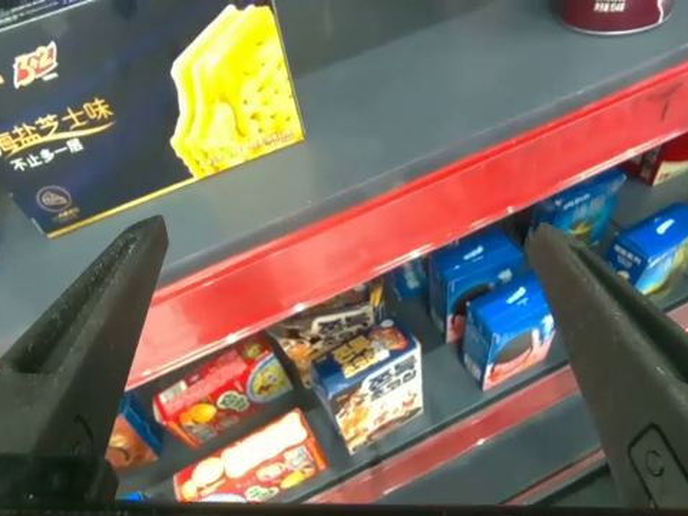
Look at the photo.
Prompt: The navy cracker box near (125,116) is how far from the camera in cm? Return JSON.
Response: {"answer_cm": 23.2}

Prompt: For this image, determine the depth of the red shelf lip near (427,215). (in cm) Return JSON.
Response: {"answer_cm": 26.3}

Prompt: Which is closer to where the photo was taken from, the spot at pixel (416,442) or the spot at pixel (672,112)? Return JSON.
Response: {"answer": "spot at pixel (672,112)"}

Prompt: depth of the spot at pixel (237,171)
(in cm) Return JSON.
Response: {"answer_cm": 27.7}

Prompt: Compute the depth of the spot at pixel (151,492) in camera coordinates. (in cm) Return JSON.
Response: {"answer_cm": 54.6}

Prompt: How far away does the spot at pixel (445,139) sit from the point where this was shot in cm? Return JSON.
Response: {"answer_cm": 27.0}

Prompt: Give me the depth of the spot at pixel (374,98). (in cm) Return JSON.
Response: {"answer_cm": 30.9}

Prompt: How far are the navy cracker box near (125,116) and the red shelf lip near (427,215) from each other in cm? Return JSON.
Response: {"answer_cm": 16.8}

